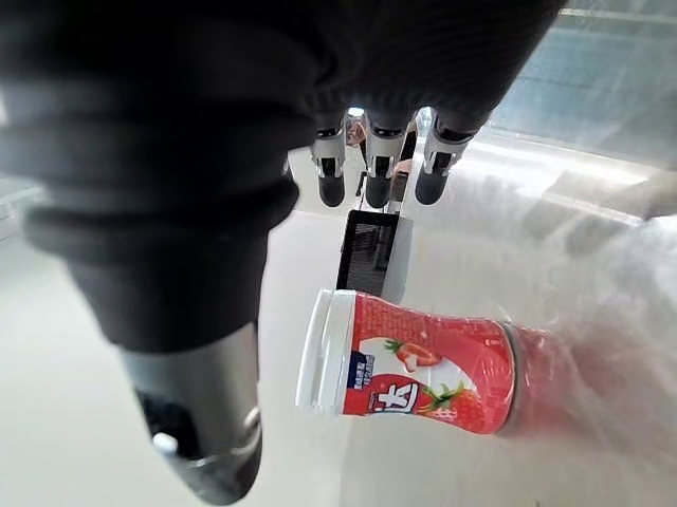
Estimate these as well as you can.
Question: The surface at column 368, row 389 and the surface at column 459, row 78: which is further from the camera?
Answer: Of the surface at column 368, row 389 and the surface at column 459, row 78, the one sitting further away is the surface at column 368, row 389.

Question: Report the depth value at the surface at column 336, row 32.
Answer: Judging by eye, the surface at column 336, row 32 is 0.055 metres from the camera.

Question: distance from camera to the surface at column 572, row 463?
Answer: The range from the camera to the surface at column 572, row 463 is 0.167 metres.

